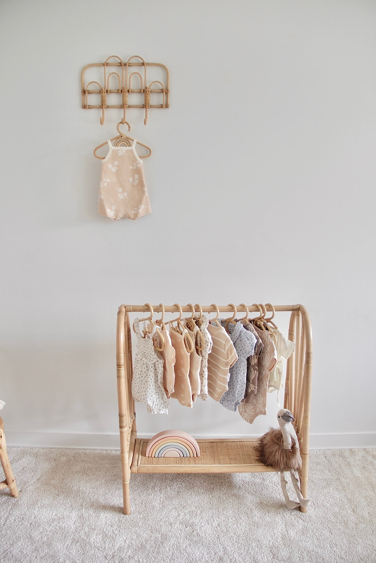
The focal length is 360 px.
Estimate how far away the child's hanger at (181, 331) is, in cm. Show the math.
Edge pixels: (173, 304), (190, 353)
Physical span ≈ 21.5 cm
Apparent span = sqrt((190 - 173)^2 + (353 - 304)^2) = 52 px
Depth = focal length * physical span / apparent span = 360 * 21.5 / 52 = 148.8 cm
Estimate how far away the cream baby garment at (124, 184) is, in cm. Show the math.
Edge pixels: (134, 139), (136, 218)
Physical span ≈ 39.4 cm
Apparent span = sqrt((136 - 134)^2 + (218 - 139)^2) = 79 px
Depth = focal length * physical span / apparent span = 360 * 39.4 / 79 = 179.5 cm
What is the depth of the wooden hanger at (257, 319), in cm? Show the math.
Edge pixels: (257, 304), (259, 329)
Physical span ≈ 11.4 cm
Apparent span = sqrt((259 - 257)^2 + (329 - 304)^2) = 25 px
Depth = focal length * physical span / apparent span = 360 * 11.4 / 25 = 164.2 cm
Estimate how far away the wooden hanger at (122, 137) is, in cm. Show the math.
Edge pixels: (93, 150), (151, 150)
Physical span ≈ 29.1 cm
Apparent span = 151 - 93 = 58 px
Depth = focal length * physical span / apparent span = 360 * 29.1 / 58 = 180.6 cm
